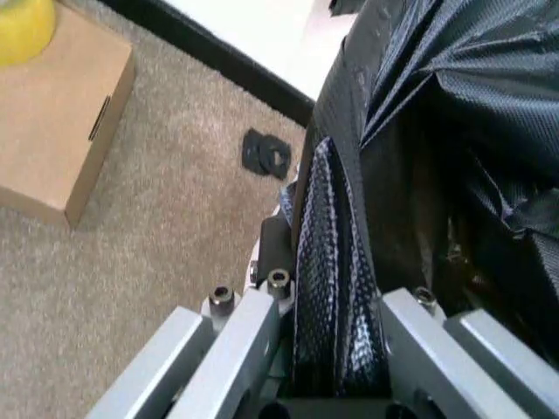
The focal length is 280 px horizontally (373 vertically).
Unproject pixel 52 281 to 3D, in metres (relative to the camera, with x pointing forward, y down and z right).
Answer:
(0.307, 0.058, -0.248)

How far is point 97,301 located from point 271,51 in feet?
1.165

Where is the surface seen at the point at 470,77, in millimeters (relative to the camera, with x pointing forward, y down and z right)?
(116, -42, 80)

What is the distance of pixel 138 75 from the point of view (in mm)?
417

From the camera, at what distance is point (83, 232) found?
0.334 meters

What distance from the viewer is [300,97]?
0.498 meters

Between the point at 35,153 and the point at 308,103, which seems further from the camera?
the point at 308,103

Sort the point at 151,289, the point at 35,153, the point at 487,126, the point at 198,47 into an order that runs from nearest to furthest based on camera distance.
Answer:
1. the point at 487,126
2. the point at 35,153
3. the point at 151,289
4. the point at 198,47

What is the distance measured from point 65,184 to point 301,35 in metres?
0.336

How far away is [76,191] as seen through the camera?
0.302 metres

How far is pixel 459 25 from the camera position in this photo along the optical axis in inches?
4.45

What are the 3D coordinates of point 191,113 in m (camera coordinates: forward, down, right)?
(0.443, -0.117, -0.136)

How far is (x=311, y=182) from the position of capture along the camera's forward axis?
93mm

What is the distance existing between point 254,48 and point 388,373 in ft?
1.433

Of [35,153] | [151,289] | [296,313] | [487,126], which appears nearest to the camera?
[296,313]

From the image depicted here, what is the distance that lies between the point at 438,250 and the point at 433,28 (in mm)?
81

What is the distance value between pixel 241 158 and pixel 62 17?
26.1 centimetres

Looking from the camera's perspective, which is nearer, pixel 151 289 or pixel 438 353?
pixel 438 353

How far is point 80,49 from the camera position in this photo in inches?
13.07

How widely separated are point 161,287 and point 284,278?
30.4 centimetres

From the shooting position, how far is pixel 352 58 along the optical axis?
0.098m

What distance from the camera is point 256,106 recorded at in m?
0.503

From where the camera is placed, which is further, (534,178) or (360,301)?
(534,178)
